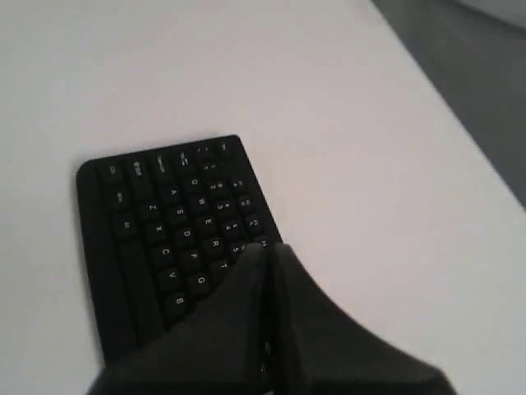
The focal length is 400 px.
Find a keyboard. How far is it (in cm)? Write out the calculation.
Position in the image: (170, 214)
Endpoints: (86, 264), (276, 228)
Size in the image = sqrt((276 - 86)**2 + (264 - 228)**2) = 193 px
True size ~ 14.5 cm
Distance from the camera = focal length * true size / size in the image = 400 * 14.5 / 193 = 30.1 cm
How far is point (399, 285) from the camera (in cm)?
35.2
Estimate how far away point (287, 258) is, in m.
0.10
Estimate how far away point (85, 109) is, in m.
0.36
